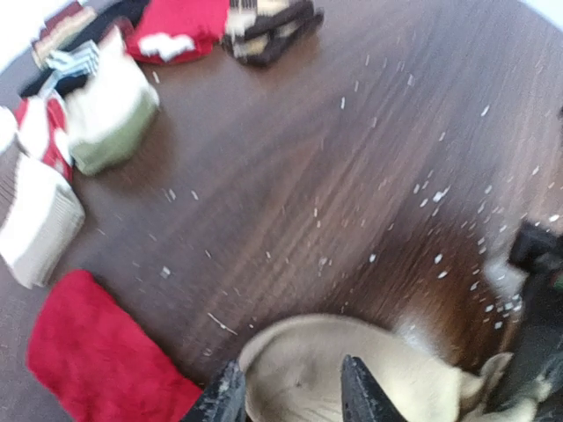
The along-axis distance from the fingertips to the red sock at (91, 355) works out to 0.02 metres.
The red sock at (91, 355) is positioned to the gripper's left.
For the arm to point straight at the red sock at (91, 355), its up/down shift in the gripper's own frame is 0.04 metres down.
